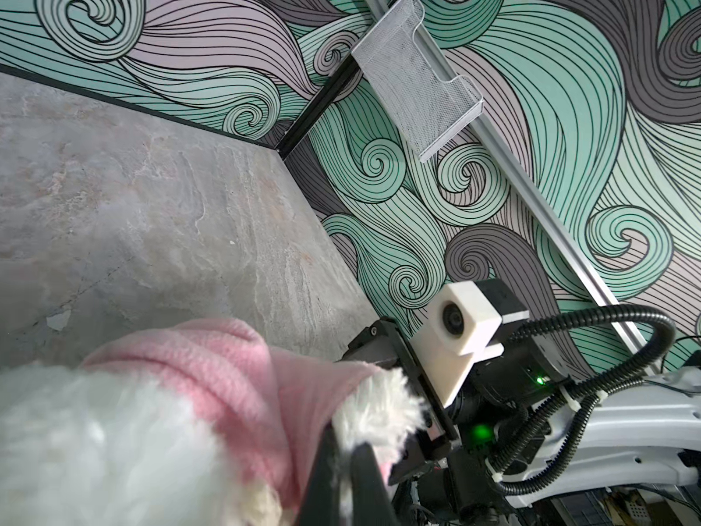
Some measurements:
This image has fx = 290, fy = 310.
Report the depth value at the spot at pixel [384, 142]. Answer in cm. The depth is 75.8 cm.
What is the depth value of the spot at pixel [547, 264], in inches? Approximately 25.6 in.
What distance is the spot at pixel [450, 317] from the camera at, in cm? Roughly 18.0 cm from the viewpoint.
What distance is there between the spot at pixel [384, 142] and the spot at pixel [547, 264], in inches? About 18.0 in.
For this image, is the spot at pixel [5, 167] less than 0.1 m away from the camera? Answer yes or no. No
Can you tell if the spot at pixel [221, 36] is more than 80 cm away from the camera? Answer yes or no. No
